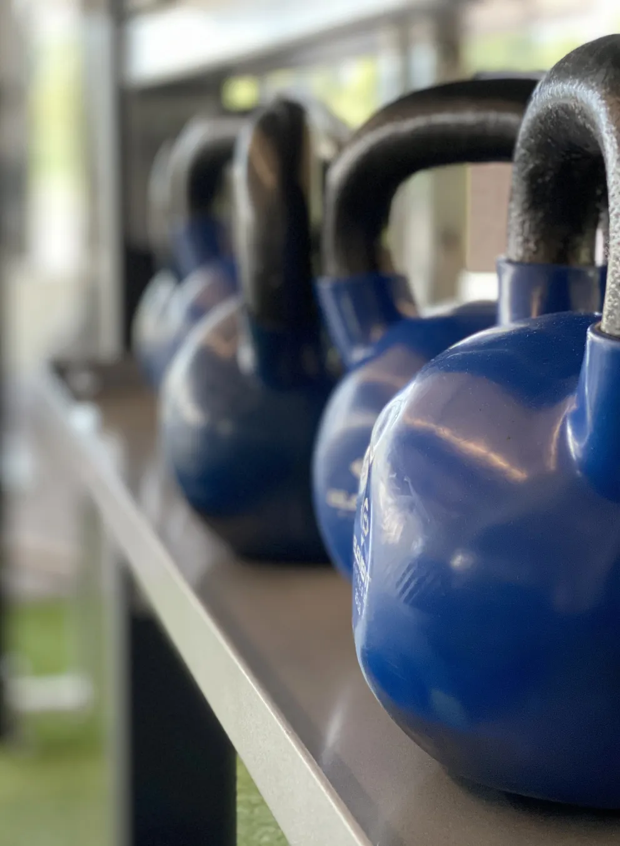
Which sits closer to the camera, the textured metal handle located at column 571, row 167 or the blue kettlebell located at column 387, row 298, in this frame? Should be the textured metal handle.
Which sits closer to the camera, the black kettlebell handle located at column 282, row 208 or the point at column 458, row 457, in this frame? Should be the point at column 458, row 457.
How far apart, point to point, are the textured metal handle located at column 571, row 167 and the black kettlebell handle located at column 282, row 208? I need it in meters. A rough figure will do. It comes to 0.27 meters.
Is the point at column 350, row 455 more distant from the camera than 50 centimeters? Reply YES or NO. YES.
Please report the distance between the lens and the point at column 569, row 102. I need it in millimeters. Roughly 772 millimeters from the viewpoint.
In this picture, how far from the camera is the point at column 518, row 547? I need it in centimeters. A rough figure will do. It's about 74 centimeters away.
